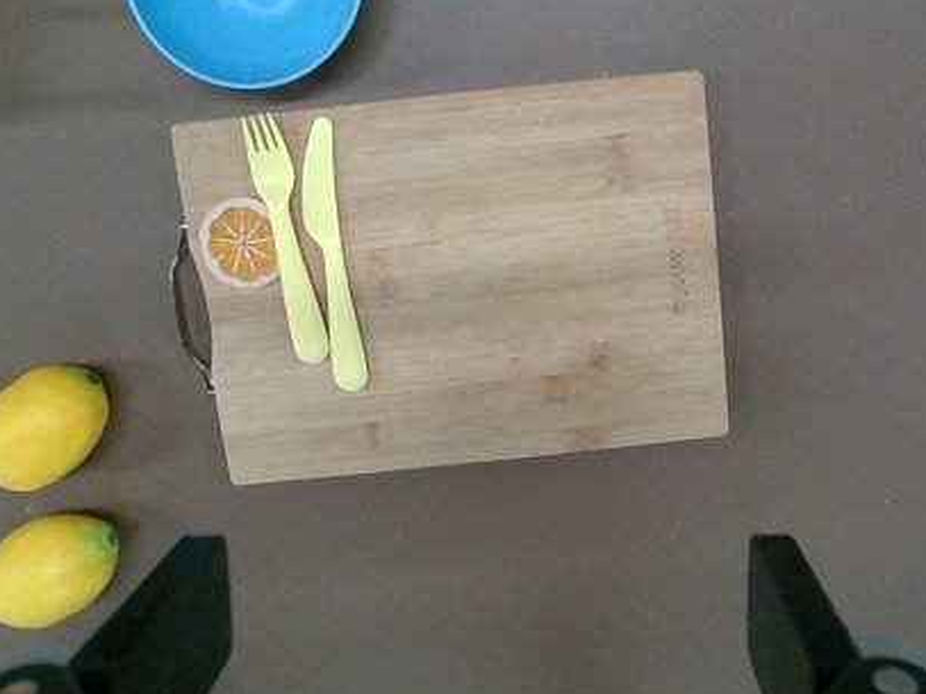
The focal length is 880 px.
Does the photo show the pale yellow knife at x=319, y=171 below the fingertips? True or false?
False
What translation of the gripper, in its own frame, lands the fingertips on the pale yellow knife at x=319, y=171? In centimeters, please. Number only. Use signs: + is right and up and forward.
(-13.0, 5.9, 38.4)
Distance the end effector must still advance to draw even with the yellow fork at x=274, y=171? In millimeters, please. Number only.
380
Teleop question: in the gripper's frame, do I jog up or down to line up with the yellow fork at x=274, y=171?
up
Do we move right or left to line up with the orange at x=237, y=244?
left
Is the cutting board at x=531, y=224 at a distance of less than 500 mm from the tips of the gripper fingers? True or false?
True
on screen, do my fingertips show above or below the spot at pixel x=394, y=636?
Above
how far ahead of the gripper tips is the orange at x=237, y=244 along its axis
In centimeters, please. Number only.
38.4
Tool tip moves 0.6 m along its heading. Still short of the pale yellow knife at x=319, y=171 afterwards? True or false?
False
